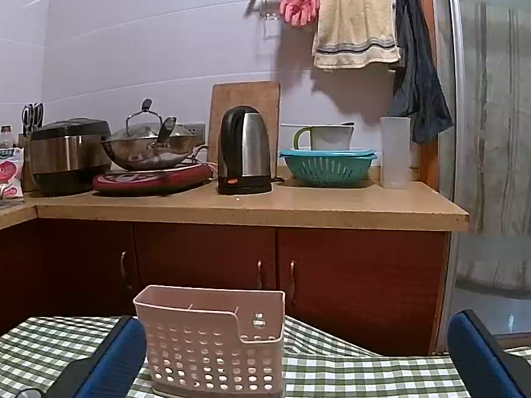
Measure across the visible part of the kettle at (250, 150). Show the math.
Real span ≈ 13.8 cm
Edge pixels: (218, 150), (269, 150)
Span in pixels = 269 - 218 = 51 px
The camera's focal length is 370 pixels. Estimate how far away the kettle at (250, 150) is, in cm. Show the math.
Depth = focal length * real span / span in pixels = 370 * 13.8 / 51 = 100.1 cm
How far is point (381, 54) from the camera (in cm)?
111.0
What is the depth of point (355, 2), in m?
1.101
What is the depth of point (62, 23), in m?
1.355
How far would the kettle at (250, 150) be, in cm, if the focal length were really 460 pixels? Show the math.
Depth = focal length * real span / span in pixels = 460 * 13.8 / 51 = 124.5 cm
